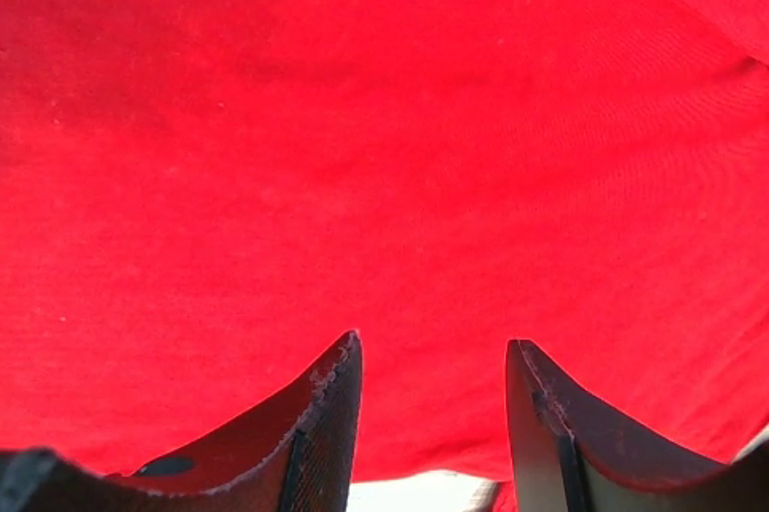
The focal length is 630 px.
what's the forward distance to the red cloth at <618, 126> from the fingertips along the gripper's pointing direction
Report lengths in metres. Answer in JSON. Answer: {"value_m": 0.128}
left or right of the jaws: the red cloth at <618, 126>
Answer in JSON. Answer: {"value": "right"}
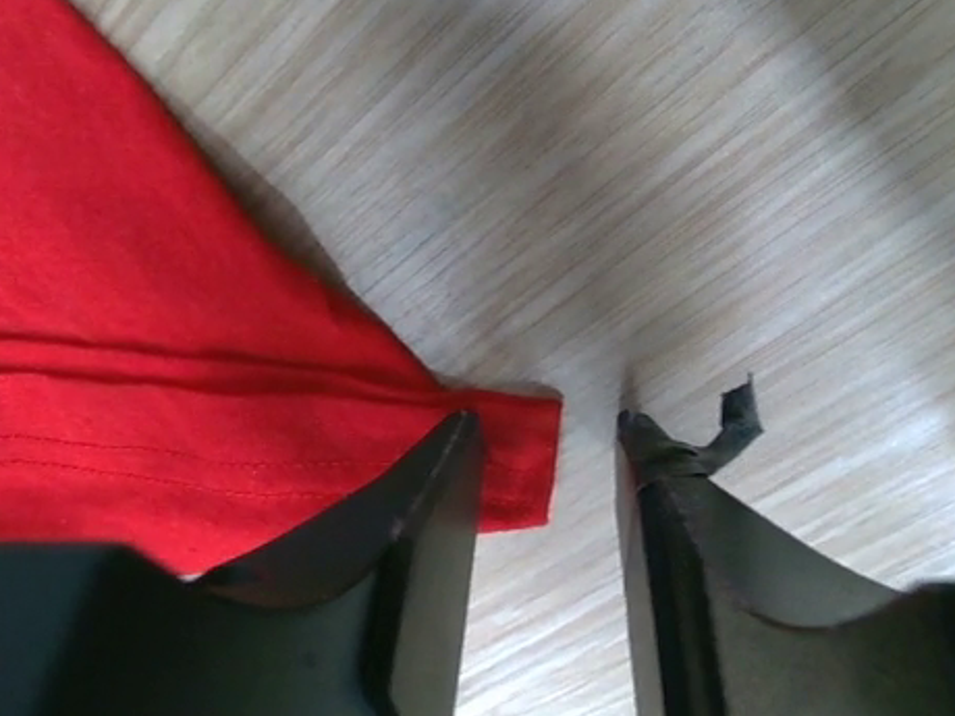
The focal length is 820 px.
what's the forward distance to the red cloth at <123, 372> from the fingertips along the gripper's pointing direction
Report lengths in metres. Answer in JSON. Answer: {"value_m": 0.009}
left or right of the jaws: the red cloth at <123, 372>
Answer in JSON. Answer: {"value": "left"}
